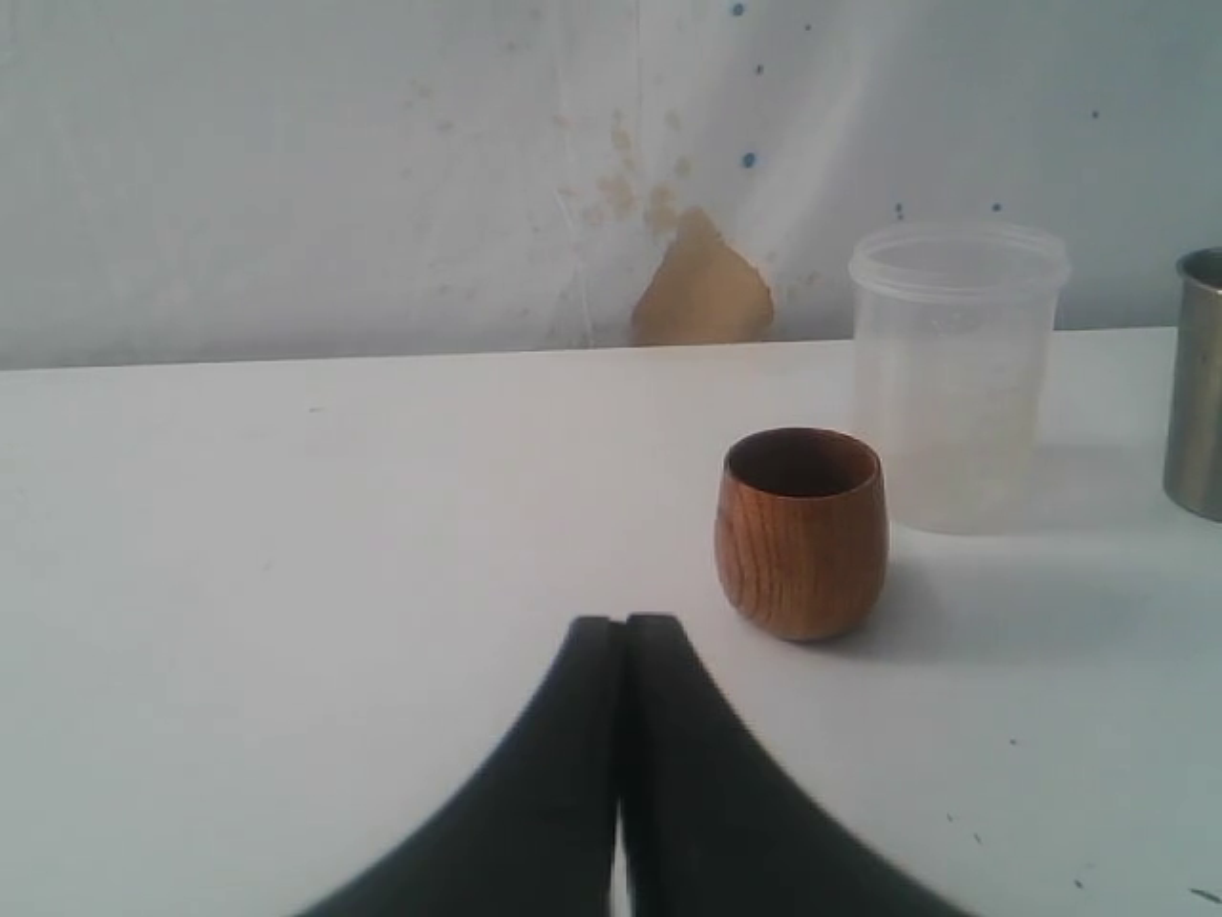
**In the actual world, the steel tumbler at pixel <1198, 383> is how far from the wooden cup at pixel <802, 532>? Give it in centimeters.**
23.6 centimeters

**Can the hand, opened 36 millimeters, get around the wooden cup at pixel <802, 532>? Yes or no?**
no

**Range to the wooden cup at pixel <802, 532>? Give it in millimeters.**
382 millimeters

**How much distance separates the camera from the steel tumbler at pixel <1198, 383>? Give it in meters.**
0.467 meters

